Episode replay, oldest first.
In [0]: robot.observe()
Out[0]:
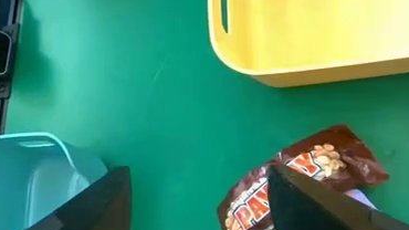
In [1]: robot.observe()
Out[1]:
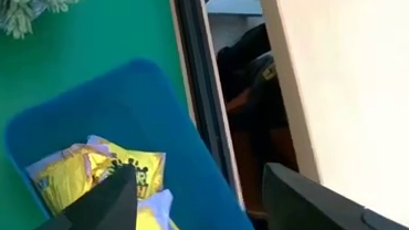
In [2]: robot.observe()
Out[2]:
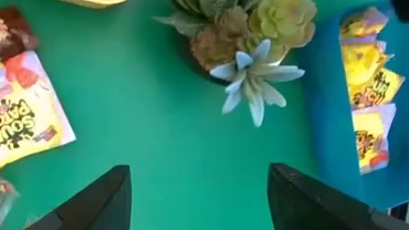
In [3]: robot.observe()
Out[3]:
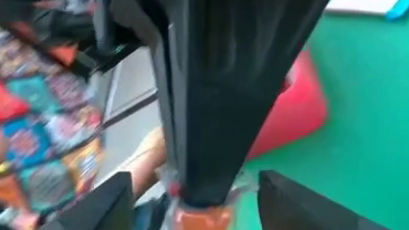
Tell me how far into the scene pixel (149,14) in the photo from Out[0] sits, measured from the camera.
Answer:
29.7 centimeters
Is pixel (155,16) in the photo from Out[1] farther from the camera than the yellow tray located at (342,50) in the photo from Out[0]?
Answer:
Yes
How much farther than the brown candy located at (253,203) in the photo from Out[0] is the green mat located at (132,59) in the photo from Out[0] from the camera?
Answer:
8.3 centimeters
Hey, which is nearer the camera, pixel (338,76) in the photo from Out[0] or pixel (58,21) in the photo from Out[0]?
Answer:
Pixel (338,76) in the photo from Out[0]
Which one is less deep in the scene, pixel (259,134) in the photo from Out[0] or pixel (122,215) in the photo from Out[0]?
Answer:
Pixel (122,215) in the photo from Out[0]
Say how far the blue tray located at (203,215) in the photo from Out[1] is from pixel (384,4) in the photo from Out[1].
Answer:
39.6 centimeters
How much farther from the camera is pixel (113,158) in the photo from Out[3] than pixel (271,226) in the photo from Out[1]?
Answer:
211.0 centimeters
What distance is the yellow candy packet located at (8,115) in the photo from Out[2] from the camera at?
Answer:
26.7 centimeters
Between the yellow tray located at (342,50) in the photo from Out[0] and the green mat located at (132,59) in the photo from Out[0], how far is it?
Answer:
15.7 centimeters
